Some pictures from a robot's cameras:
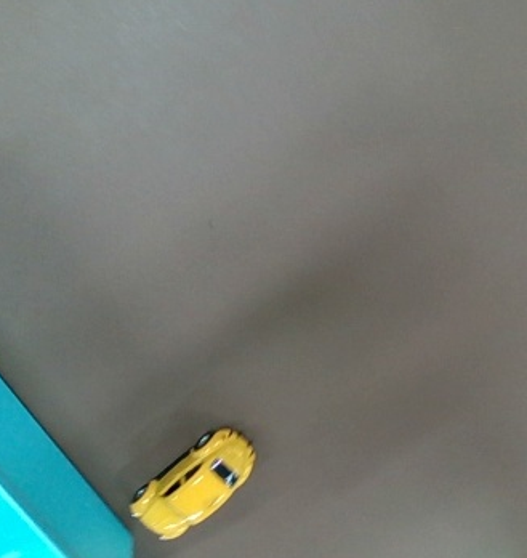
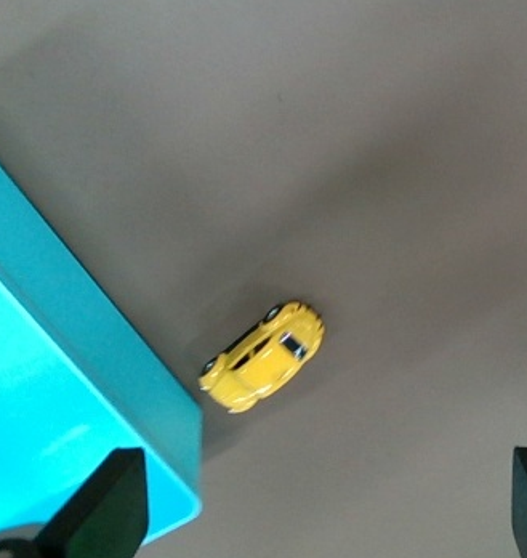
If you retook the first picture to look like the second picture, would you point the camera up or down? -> down
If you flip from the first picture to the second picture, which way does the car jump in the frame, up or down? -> up
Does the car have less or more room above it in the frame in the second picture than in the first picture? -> less
